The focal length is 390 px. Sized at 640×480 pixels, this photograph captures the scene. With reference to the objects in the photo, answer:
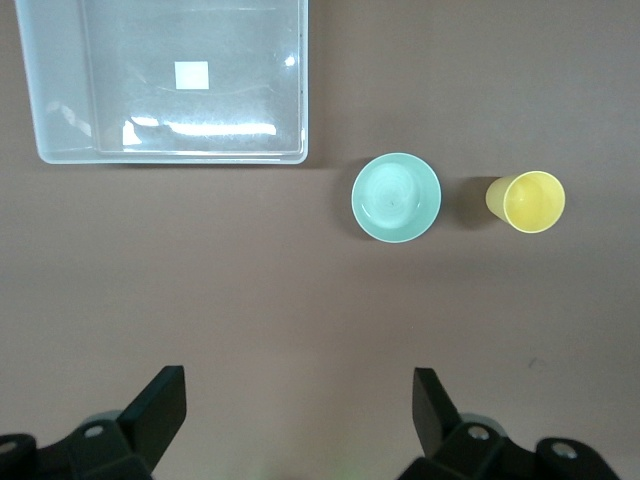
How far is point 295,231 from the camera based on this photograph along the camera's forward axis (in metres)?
0.573

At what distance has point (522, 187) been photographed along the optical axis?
0.532 metres

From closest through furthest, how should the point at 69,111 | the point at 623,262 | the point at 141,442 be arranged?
the point at 141,442, the point at 69,111, the point at 623,262

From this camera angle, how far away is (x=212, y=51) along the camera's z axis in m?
0.522

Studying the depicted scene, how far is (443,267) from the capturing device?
0.583m

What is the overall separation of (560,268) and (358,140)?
0.361m

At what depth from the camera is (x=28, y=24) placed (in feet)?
1.422

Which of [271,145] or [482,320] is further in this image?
[482,320]

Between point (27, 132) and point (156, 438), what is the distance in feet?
1.966

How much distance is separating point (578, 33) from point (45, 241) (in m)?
0.811

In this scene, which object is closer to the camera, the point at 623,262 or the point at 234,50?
the point at 234,50

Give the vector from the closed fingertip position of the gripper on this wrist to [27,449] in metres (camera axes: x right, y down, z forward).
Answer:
(-0.065, -0.010, -0.066)

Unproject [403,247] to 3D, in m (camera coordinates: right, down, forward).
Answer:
(0.119, 0.005, 0.577)

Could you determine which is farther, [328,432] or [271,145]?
[328,432]

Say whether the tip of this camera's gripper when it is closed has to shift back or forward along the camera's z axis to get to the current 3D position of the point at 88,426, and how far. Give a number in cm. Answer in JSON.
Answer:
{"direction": "back", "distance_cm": 5.9}

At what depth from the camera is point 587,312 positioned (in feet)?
1.954

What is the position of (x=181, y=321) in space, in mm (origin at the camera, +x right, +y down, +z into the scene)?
(-221, 121, 604)

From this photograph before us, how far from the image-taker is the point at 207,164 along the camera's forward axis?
55.4 centimetres

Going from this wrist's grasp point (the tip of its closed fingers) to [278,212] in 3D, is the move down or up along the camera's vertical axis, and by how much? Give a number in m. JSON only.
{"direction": "up", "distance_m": 0.109}

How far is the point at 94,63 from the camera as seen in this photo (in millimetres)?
525

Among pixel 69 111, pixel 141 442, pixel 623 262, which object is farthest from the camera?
pixel 623 262

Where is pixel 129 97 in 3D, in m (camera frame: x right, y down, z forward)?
(-0.269, -0.204, 0.535)

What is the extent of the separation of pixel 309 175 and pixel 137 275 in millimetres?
303

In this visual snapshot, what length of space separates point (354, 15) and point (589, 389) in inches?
26.60

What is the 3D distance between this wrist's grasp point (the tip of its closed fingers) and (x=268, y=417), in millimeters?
531

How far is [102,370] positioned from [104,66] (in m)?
0.463

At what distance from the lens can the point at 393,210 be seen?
1.850 ft
